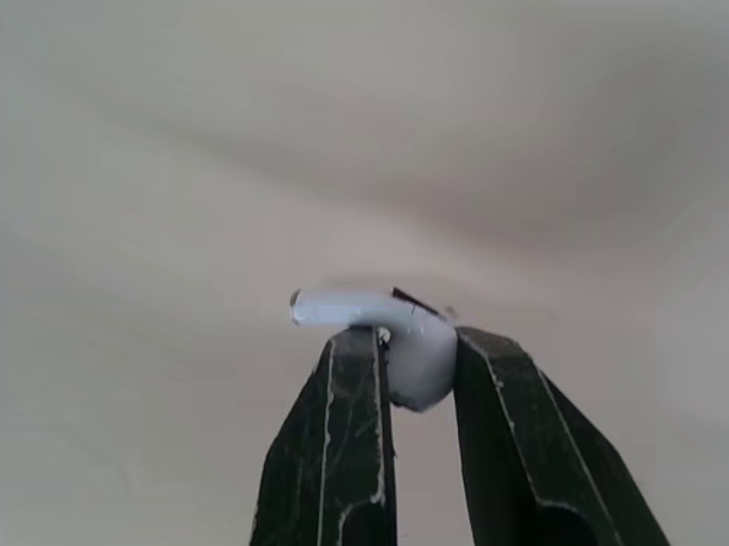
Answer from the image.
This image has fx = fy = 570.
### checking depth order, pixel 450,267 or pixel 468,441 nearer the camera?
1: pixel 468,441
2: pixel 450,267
1

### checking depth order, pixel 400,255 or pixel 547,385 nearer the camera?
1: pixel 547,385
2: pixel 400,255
1

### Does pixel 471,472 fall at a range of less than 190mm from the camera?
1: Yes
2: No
1

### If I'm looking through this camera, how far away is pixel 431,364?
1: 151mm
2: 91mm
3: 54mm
2

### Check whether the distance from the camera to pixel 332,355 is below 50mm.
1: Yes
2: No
2

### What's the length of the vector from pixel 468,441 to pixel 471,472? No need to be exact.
5mm

